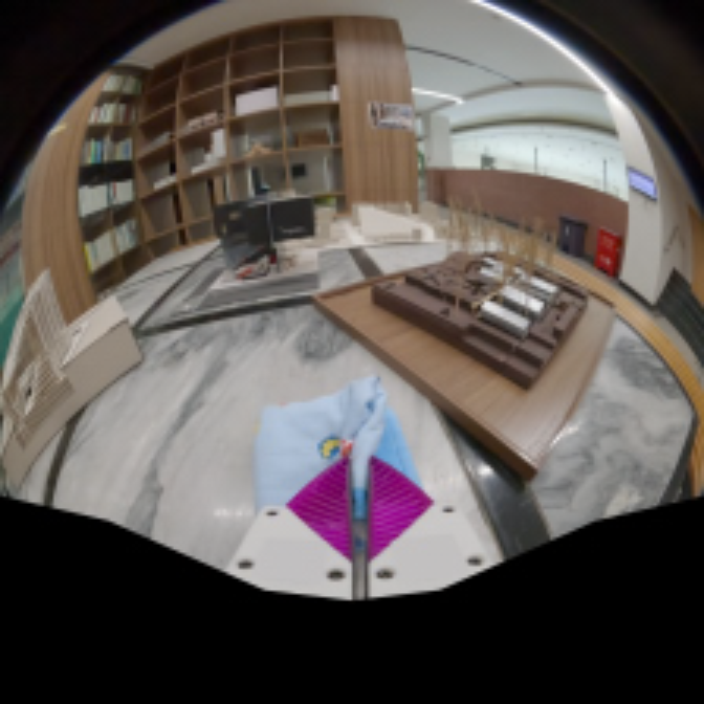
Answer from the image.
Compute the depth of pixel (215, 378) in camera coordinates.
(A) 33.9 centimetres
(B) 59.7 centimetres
A
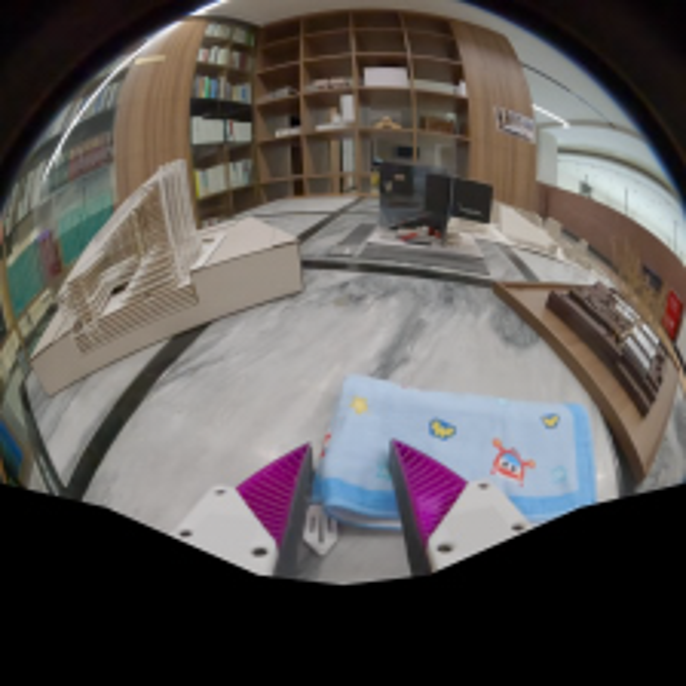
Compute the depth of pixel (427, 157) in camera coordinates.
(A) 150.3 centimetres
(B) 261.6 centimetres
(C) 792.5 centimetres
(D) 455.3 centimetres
D
